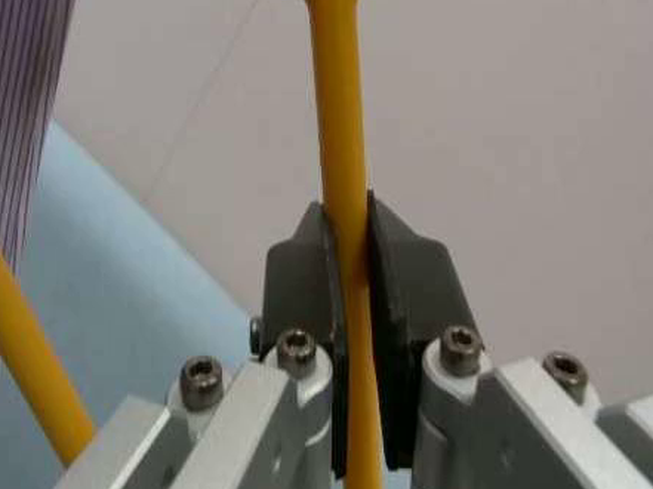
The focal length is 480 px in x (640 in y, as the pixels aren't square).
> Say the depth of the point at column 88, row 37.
Approximately 21.1 inches.
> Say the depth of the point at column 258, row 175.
Approximately 21.6 inches.
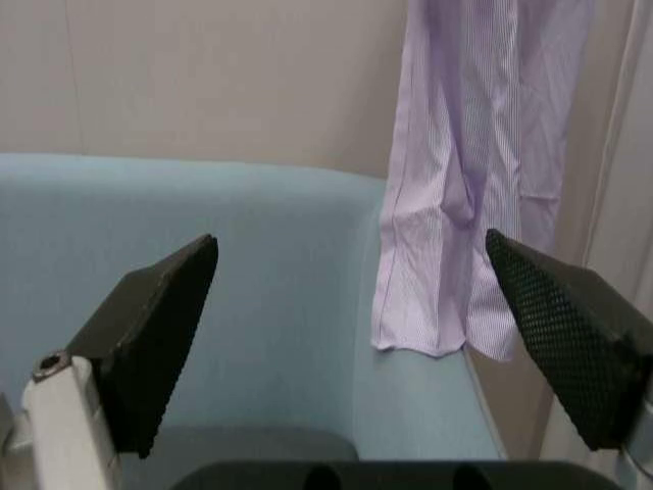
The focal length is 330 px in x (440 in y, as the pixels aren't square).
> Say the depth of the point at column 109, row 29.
Approximately 23.8 inches.
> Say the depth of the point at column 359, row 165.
Approximately 26.5 inches.
